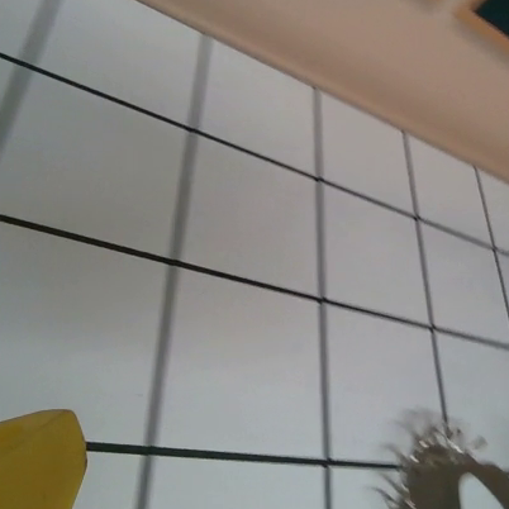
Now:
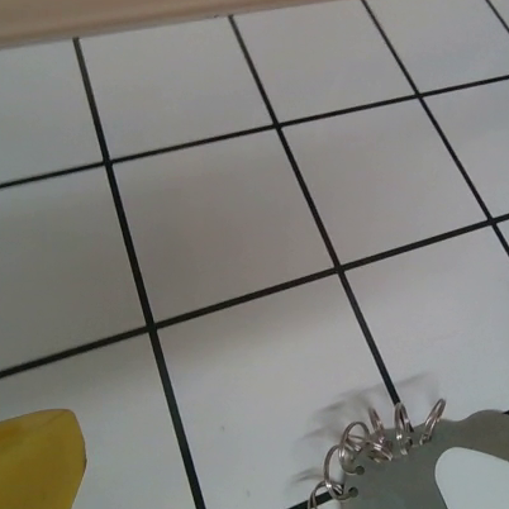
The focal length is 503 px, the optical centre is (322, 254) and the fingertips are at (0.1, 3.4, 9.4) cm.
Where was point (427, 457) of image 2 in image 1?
[456, 471]
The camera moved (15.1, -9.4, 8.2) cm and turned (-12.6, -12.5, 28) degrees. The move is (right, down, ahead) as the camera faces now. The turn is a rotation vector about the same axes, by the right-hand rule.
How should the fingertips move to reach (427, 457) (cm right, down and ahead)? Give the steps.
Same point in image 1: (456, 471)
Lens distortion: small
Corrected for the turn = (456, 471) rotated by (12.6, 12.5, -28) degrees = (635, 251)
Shift in x = 635 − 427 = 208 px
Pixels from centre = 635 − 322 = 313 px
Depth = (focal length × move right − pixels from centre × move ahead) ÷ shift = (503 × 15.1 − 313 × 8.2) ÷ 208 = (7595.3 − 2566.6) ÷ 208 = 5028.7 ÷ 208 = 24.2 cm
Right of the camera = (x − centre x) × depth ÷ focal length = (427 − 322) × 24.2 ÷ 503 = 5.1 cm
Down from the camera = (y − centre y) × depth ÷ focal length = (457 − 254) × 24.2 ÷ 503 = 9.8 cm
From the fingertips = (right, down, depth) − fingertips = (5.1, 9.8, 24.2) − (0.1, 3.4, 9.4) = (5.0, 6.4, 14.8) cm
Between the fingers? no
